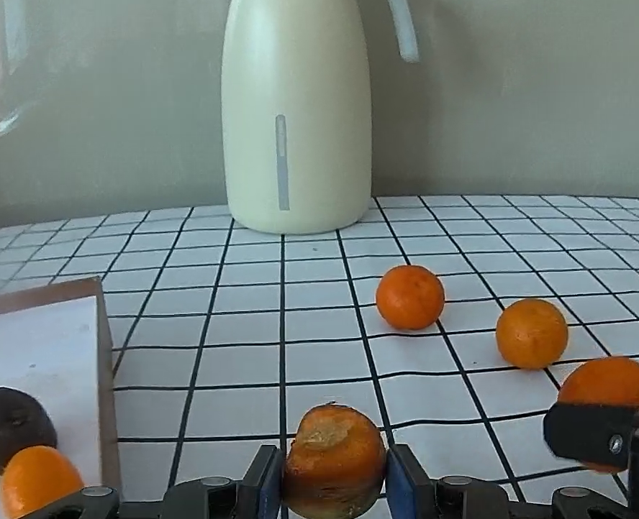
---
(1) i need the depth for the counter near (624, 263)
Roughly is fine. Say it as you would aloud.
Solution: forty centimetres
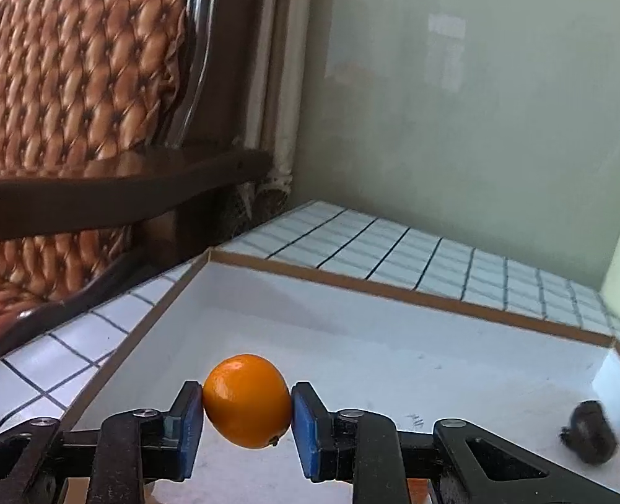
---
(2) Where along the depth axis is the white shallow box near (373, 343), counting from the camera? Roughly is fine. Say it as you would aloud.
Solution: thirty-two centimetres
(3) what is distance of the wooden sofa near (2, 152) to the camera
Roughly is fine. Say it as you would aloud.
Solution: sixty-two centimetres
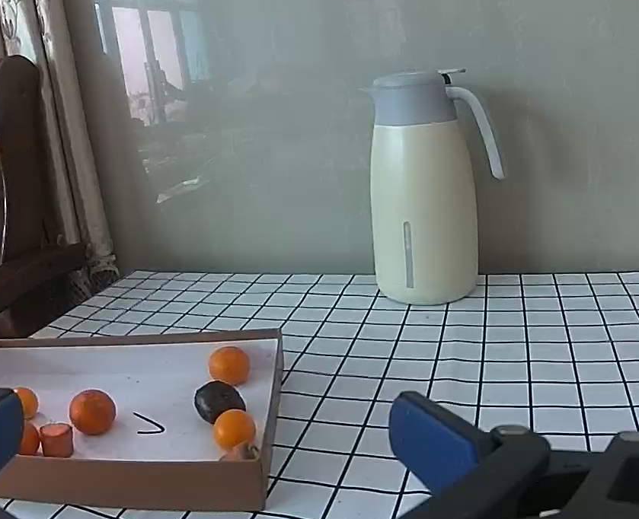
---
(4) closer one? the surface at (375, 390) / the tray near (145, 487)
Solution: the tray near (145, 487)
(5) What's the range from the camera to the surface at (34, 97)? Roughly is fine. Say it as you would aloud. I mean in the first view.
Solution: fifty-three centimetres
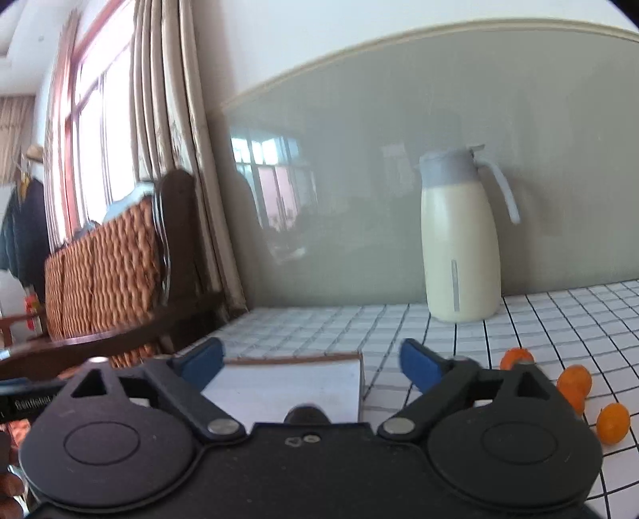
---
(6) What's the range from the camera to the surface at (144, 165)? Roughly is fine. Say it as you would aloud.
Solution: seventy-seven centimetres
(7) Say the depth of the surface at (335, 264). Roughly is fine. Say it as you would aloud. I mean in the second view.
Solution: forty-seven centimetres
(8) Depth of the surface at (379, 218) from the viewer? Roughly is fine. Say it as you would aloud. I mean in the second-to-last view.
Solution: sixty-nine centimetres
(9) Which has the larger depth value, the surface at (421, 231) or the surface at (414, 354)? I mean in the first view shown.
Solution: the surface at (421, 231)
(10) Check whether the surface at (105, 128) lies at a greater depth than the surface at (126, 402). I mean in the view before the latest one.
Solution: yes
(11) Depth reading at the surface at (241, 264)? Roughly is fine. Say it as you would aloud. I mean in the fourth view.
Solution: seventy-eight centimetres
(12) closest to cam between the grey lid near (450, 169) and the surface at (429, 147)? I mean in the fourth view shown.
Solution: the grey lid near (450, 169)
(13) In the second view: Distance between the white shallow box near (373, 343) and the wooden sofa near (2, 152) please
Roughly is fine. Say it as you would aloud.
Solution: sixty-six centimetres
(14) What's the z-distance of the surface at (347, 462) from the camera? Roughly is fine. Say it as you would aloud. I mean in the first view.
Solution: thirteen centimetres
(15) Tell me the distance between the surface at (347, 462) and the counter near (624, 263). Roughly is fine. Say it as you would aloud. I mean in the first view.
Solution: thirty-seven centimetres
